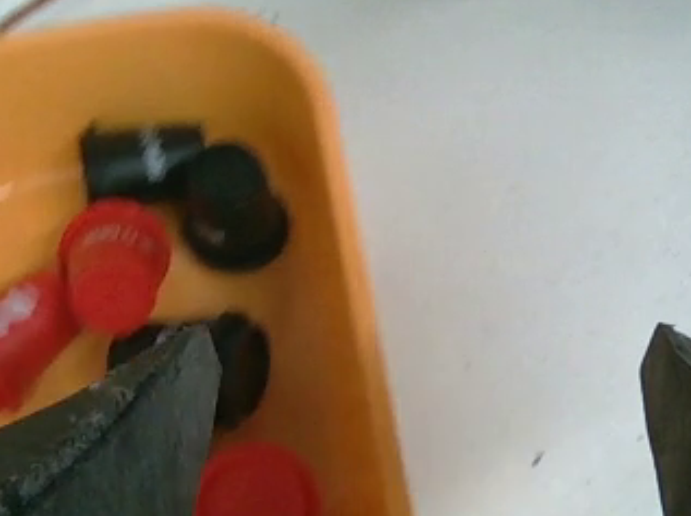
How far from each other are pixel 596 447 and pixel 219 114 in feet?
0.559

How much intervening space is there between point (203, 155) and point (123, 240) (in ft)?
0.122

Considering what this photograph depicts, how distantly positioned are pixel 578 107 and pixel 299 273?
5.02 inches

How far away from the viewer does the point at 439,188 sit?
314 mm

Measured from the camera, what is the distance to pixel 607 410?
10.63 inches

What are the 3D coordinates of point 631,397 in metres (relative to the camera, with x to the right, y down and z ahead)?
(0.092, 0.045, 0.271)

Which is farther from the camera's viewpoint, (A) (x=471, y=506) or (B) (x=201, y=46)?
(B) (x=201, y=46)

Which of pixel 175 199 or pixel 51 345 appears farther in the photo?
pixel 175 199

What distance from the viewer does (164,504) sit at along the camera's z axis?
121mm

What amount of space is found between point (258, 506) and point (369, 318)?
0.183 ft

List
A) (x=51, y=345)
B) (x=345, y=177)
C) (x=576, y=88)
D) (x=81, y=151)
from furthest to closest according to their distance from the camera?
(x=576, y=88)
(x=81, y=151)
(x=51, y=345)
(x=345, y=177)

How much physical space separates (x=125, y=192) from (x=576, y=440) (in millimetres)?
170

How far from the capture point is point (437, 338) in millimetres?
286

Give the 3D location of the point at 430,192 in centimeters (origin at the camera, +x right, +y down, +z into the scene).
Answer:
(3.1, -2.4, 31.3)

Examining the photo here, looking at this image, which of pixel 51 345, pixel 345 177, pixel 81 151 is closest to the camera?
pixel 345 177

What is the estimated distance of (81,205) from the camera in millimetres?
315

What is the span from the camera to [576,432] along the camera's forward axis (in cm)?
26.8

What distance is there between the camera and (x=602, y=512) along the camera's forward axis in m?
0.255

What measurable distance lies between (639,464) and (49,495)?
21.8 centimetres

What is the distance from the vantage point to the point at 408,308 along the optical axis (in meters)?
0.292

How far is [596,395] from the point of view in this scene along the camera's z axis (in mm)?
273

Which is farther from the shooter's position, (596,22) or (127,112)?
(596,22)

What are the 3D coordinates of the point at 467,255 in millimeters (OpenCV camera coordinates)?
(43, -1, 300)
